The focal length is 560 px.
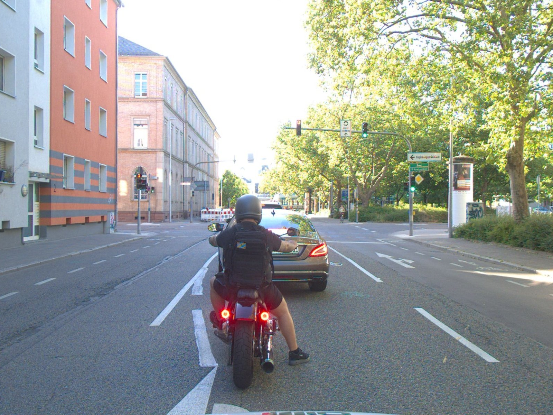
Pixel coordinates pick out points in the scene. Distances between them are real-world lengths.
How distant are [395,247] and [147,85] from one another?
32599 millimetres

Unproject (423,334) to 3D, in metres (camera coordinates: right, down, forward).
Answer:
(1.80, 1.49, 6.85)

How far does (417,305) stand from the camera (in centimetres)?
886

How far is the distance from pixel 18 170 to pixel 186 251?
622 cm

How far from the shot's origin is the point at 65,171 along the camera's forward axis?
24.3 metres

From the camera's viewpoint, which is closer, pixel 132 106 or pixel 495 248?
pixel 495 248

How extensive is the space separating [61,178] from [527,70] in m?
17.0

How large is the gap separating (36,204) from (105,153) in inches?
320

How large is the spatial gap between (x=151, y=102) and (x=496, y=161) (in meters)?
31.1

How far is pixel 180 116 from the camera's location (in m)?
58.2

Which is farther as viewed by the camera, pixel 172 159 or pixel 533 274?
pixel 172 159

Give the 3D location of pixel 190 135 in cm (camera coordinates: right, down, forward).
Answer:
(-982, -788, 6405)

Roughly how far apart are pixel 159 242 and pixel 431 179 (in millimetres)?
43190

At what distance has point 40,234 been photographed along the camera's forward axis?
21.9m

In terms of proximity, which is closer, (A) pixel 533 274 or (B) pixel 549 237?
(A) pixel 533 274

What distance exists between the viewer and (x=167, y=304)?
8.76m

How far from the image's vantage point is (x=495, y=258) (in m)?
17.1

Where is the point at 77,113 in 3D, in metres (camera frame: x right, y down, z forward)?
(-8.83, -3.96, 24.74)

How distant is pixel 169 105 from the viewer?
50493mm

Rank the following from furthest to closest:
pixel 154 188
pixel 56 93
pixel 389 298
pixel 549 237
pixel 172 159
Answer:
1. pixel 172 159
2. pixel 154 188
3. pixel 56 93
4. pixel 549 237
5. pixel 389 298

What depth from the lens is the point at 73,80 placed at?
79.6 ft

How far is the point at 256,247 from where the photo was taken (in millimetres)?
4817

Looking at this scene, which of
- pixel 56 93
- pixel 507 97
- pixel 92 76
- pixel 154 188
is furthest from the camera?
pixel 154 188
